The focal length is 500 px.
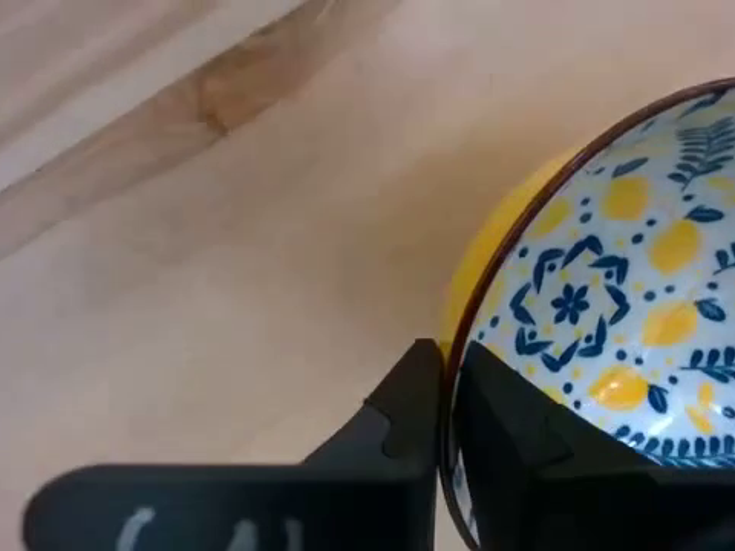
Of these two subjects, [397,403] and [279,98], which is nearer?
[397,403]

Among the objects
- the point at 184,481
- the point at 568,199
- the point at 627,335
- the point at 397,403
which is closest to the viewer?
the point at 184,481

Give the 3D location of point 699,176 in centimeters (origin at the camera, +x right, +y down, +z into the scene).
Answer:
(8.3, -2.5, 11.7)

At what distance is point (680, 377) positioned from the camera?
136 millimetres

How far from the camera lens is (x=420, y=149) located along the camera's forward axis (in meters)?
0.13

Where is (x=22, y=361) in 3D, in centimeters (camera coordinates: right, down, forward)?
(-8.4, 2.1, 12.7)

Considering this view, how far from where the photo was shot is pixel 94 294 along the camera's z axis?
126 mm

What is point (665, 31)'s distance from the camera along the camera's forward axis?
138 mm

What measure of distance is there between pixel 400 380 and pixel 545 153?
9.1 cm

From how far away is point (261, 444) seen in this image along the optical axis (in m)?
0.15

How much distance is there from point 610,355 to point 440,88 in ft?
0.29

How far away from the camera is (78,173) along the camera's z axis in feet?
0.39

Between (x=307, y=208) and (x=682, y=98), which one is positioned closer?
(x=682, y=98)

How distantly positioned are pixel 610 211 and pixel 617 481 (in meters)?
0.10

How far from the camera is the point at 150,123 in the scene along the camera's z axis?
11.7cm

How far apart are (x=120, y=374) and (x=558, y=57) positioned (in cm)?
14.5

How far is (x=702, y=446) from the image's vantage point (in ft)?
0.42

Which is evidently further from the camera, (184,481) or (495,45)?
(495,45)

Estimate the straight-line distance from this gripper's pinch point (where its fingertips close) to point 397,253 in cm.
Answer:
4.3

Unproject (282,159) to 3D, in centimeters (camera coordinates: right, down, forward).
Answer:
(-2.1, -2.9, 12.6)

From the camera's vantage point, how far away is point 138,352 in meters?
0.13

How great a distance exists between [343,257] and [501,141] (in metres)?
0.06

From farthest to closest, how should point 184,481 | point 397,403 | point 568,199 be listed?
point 568,199 > point 397,403 > point 184,481

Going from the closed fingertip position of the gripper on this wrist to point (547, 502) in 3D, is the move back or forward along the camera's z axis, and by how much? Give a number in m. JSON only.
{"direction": "back", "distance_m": 0.054}

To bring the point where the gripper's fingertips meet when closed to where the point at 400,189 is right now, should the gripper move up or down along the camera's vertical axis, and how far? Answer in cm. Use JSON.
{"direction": "up", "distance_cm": 4.4}

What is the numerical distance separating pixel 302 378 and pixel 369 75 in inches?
3.33

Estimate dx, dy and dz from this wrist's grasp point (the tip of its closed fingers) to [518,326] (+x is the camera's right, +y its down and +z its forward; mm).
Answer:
(20, -7, 17)
